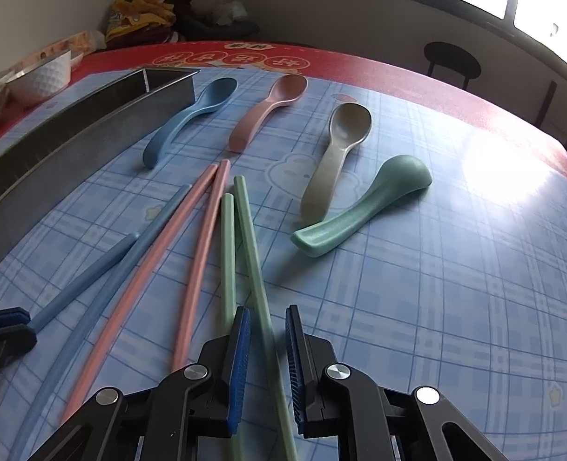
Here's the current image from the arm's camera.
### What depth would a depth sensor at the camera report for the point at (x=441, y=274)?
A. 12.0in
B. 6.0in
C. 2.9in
B. 6.0in

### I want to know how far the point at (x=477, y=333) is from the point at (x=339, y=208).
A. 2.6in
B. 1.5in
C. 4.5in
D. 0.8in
C. 4.5in

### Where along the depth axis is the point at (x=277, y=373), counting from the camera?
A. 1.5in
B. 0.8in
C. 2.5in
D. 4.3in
D. 4.3in

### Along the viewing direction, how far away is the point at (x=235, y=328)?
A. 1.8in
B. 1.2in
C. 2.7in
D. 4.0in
D. 4.0in

